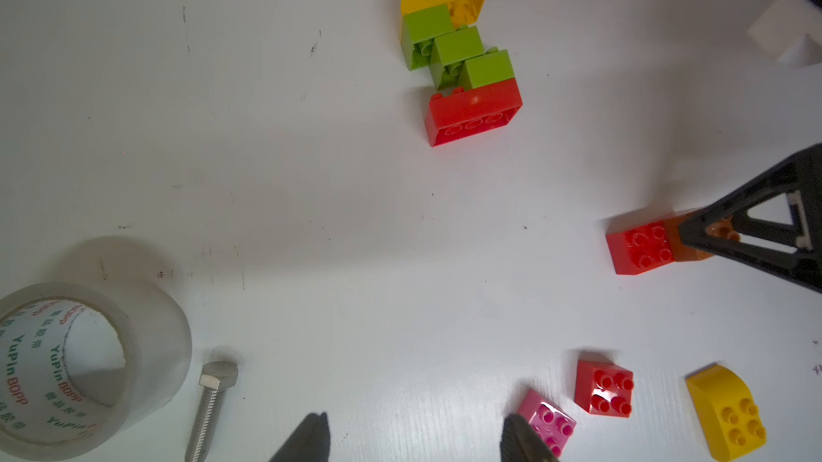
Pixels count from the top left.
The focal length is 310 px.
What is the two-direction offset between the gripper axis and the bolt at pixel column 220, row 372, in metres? Left: 0.134 metres, then down: 0.075 metres
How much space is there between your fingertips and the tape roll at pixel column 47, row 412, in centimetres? 25.6 centimetres
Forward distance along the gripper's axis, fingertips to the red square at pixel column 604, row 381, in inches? 3.9 inches
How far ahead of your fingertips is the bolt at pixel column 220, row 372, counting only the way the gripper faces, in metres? 0.093 metres
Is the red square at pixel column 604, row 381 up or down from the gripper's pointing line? Down
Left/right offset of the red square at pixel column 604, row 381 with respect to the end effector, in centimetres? Right: 13.7 centimetres
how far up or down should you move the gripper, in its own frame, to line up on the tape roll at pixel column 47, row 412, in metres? Down: 0.083 metres
